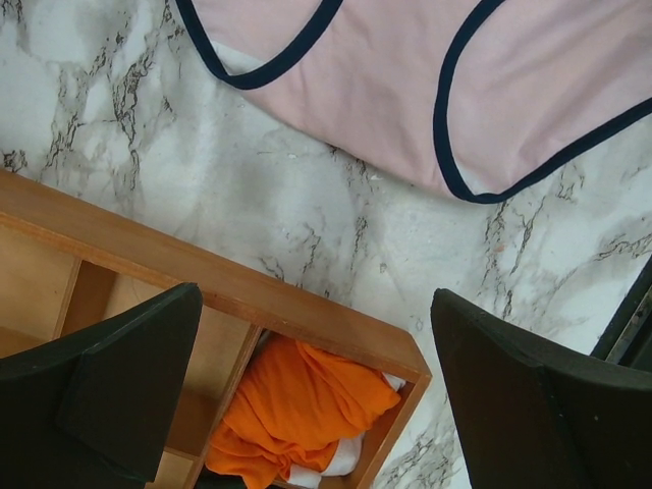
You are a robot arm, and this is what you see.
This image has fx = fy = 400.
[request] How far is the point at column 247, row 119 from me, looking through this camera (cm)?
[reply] About 20.5 cm from the camera.
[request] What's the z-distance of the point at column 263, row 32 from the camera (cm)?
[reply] Approximately 19.3 cm.
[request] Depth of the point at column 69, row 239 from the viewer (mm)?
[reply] About 168 mm.
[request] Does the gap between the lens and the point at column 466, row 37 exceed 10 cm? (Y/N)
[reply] Y
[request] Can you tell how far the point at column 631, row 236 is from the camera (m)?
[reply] Maybe 0.233 m.
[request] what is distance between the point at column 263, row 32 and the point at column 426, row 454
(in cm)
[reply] Estimated: 27.5 cm.
